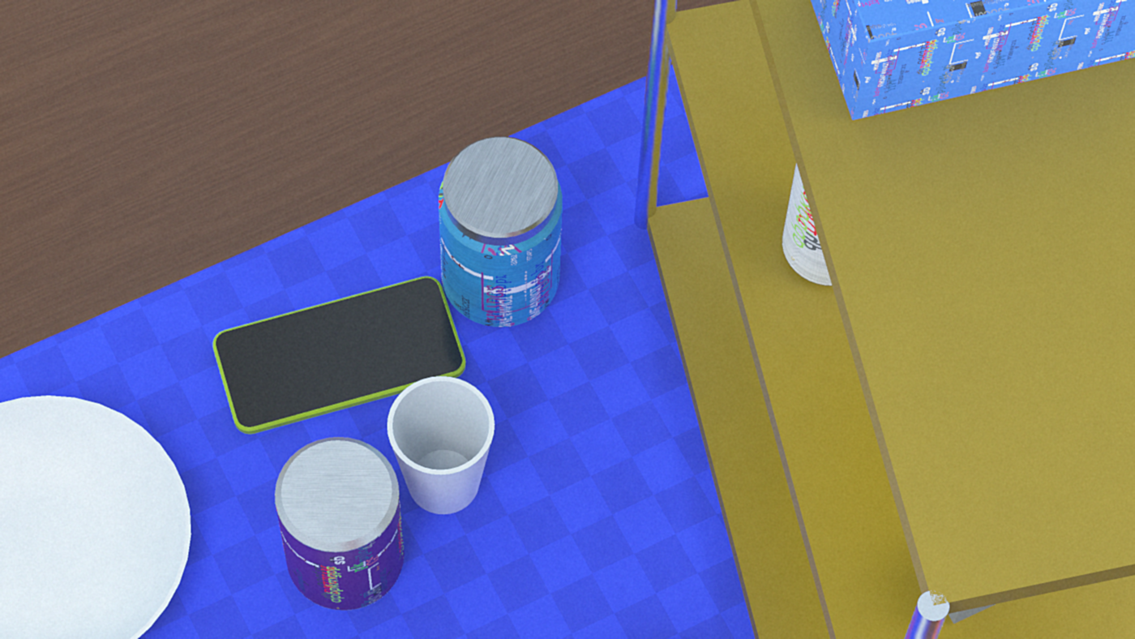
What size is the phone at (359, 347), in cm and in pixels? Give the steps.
Actual size ≈ 15.4 cm
Edges: (224, 385), (453, 322)
Apparent size = √((453 − 224)² + (385 − 322)²) = 238 px
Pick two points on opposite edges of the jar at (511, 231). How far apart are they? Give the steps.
Actual size ≈ 7.5 cm
Edges: (439, 231), (560, 231)
Apparent size = 560 − 439 = 121 px
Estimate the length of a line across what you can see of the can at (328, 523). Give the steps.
Actual size ≈ 7.2 cm
Edges: (280, 528), (400, 518)
Apparent size = √((400 − 280)² + (528 − 518)²) = 120 px
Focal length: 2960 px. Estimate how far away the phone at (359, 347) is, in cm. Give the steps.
Depth = focal length × actual size / apparent size = 2960 × 15.4 / 238 = 191.5 cm
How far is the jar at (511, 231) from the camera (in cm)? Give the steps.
Depth = focal length × actual size / apparent size = 2960 × 7.5 / 121 = 183.5 cm
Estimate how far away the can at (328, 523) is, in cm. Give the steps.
Depth = focal length × actual size / apparent size = 2960 × 7.2 / 120 = 177.6 cm
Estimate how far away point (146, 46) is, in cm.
285.7
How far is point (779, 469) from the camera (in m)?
1.882
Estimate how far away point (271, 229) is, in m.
2.774
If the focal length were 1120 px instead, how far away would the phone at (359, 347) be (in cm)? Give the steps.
Depth = focal length × actual size / apparent size = 1120 × 15.4 / 238 = 72.5 cm
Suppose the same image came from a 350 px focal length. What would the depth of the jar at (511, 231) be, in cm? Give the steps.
Depth = focal length × actual size / apparent size = 350 × 7.5 / 121 = 21.7 cm
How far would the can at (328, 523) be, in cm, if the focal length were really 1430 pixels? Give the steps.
Depth = focal length × actual size / apparent size = 1430 × 7.2 / 120 = 85.8 cm
